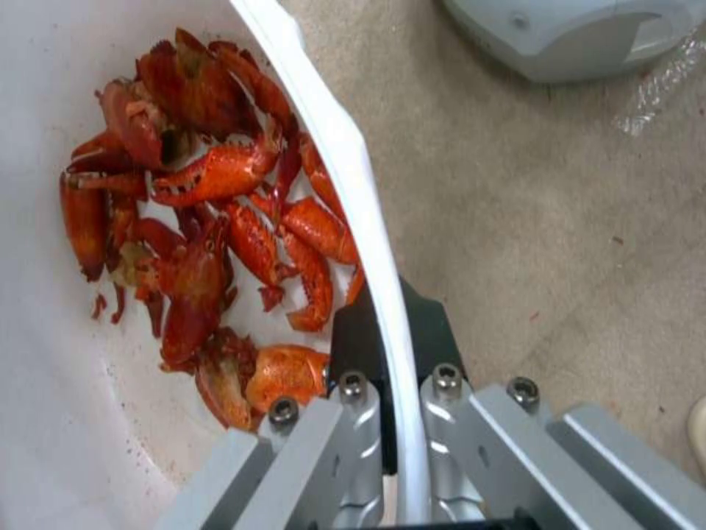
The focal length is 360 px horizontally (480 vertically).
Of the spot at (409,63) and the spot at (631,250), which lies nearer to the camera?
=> spot at (631,250)
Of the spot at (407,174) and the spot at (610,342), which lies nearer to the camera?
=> spot at (610,342)
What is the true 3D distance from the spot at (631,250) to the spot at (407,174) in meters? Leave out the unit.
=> 0.424
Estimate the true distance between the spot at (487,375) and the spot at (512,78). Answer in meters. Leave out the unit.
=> 0.444
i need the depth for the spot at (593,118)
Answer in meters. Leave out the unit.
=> 0.655
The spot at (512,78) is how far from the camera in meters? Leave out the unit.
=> 0.709
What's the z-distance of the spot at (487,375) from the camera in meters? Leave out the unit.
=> 0.713
